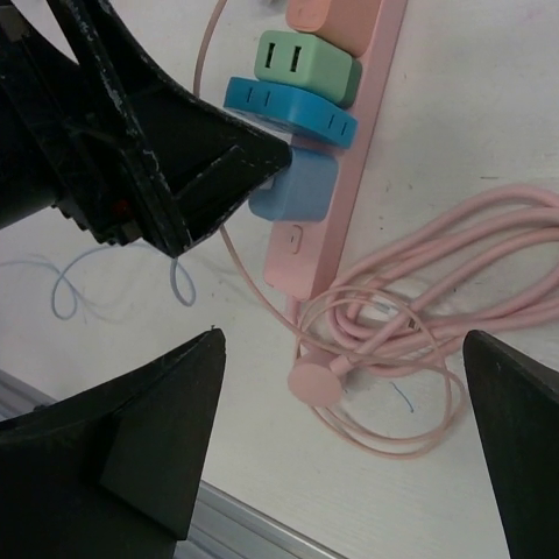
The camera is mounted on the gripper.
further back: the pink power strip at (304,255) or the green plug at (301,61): the pink power strip
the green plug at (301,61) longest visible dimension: 6 centimetres
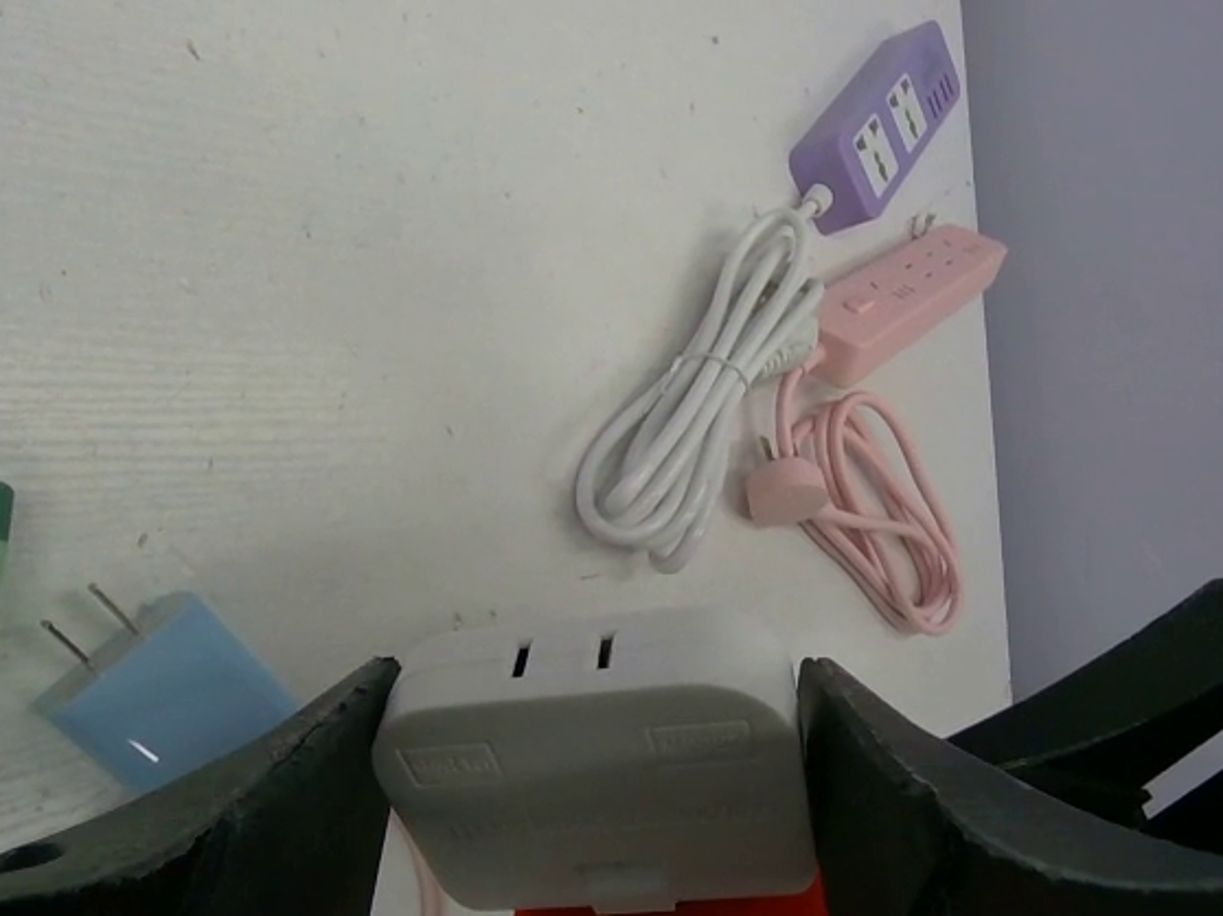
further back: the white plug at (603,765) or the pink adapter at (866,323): the pink adapter
